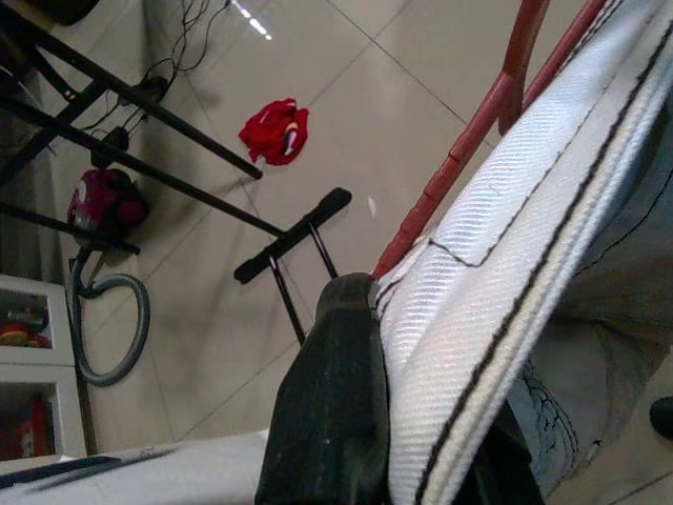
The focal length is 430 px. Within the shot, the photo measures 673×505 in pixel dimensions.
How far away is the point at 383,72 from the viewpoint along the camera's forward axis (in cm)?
105.1

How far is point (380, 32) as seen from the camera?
1086 millimetres

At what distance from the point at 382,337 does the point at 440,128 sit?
0.945 meters

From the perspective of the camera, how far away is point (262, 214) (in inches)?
44.39

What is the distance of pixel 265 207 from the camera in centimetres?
112.9

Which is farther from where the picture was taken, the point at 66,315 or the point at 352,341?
the point at 66,315

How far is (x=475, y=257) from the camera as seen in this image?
6.5cm

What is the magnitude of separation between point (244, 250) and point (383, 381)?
109.0 centimetres

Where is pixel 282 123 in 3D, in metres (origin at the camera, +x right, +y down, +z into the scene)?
(-0.149, -0.334, 1.109)

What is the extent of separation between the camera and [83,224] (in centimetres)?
129.8

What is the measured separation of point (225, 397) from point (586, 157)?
1.076 meters

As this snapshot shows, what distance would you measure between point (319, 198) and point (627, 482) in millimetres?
795

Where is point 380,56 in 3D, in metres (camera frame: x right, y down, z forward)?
(0.102, -0.493, 1.068)

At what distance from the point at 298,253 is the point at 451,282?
0.980 m

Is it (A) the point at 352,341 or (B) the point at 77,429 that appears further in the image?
(B) the point at 77,429

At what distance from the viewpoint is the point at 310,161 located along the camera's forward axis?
1.091 metres

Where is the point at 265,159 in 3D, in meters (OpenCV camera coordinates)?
(-0.202, -0.253, 1.164)

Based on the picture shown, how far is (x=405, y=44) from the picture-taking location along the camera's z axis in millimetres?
1039

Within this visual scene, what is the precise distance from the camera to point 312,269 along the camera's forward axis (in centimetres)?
100.4

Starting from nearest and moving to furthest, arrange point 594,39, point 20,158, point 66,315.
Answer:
point 594,39
point 20,158
point 66,315

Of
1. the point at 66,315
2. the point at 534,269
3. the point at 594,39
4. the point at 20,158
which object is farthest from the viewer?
the point at 66,315

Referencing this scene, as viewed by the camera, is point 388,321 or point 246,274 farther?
point 246,274

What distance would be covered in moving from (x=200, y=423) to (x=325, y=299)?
110.2 centimetres
